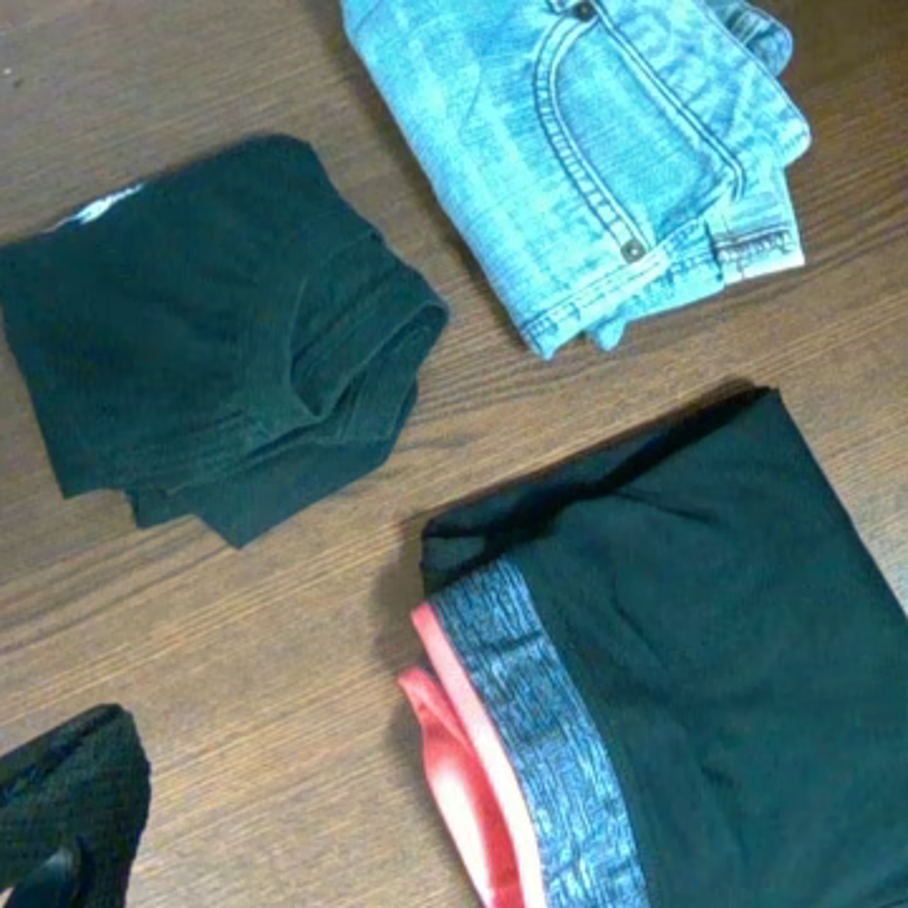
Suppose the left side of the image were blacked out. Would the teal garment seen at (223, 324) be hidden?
yes

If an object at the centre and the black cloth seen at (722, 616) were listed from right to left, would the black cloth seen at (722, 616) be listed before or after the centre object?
before

